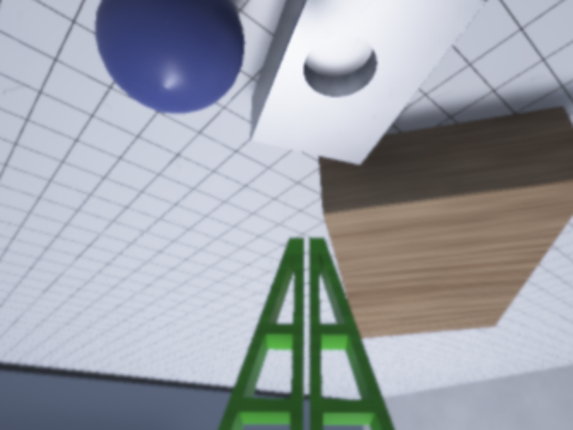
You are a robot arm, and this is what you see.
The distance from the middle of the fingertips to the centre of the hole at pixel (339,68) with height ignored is 0.014 metres.
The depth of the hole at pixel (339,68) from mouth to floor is 0.011 metres.
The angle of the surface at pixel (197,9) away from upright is 25°.
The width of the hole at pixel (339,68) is 0.024 metres.
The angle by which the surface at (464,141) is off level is 90°.
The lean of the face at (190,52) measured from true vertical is 54°.
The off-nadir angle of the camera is 58°.
